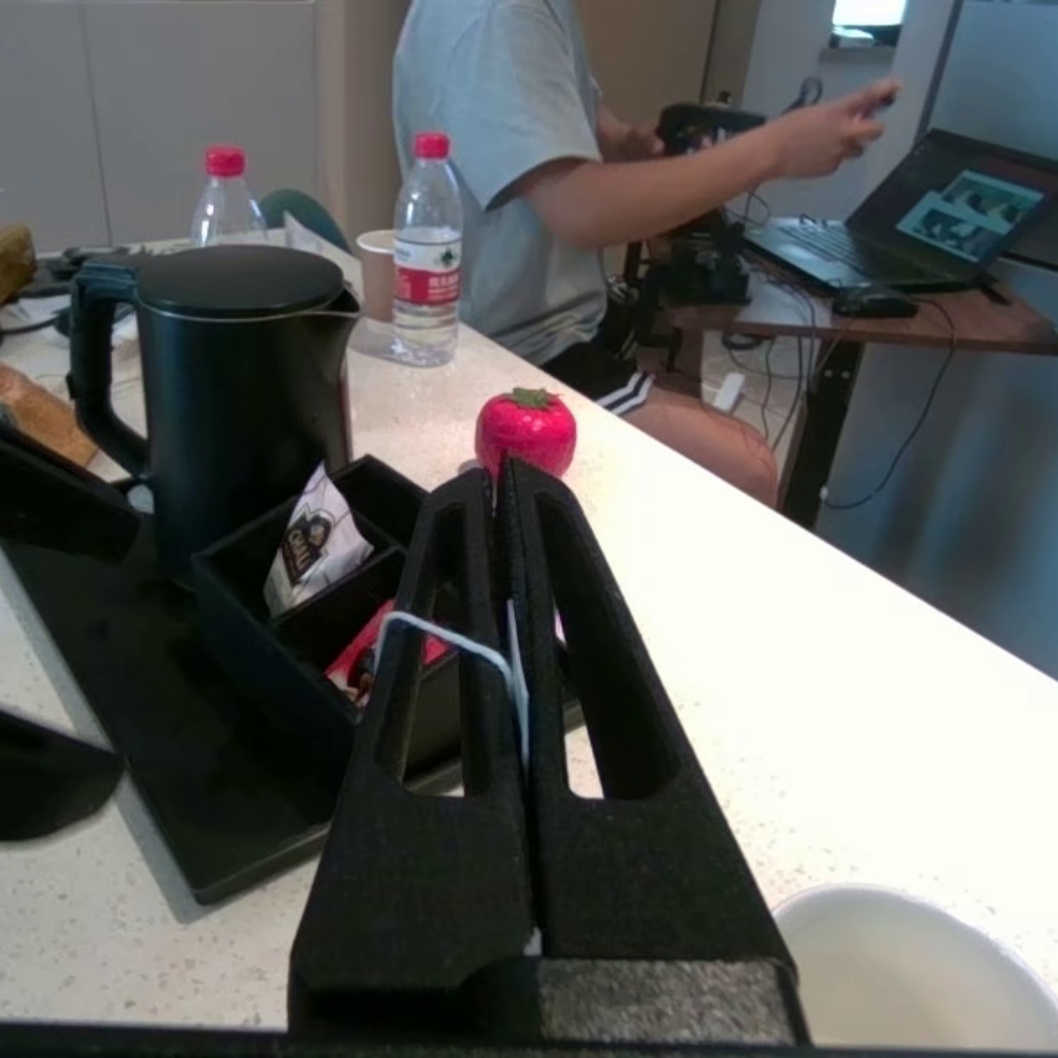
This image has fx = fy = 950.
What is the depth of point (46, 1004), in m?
0.365
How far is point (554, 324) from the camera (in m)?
1.347
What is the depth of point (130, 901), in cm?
40.7
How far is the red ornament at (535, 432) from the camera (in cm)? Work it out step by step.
True span ≈ 7.3 cm
Endpoints: (476, 434), (576, 431)
Span in pixels = √((576 - 476)² + (434 - 431)²) = 100 px
Distance = focal length · true span / span in pixels = 950 · 7.3 / 100 = 69.3 cm
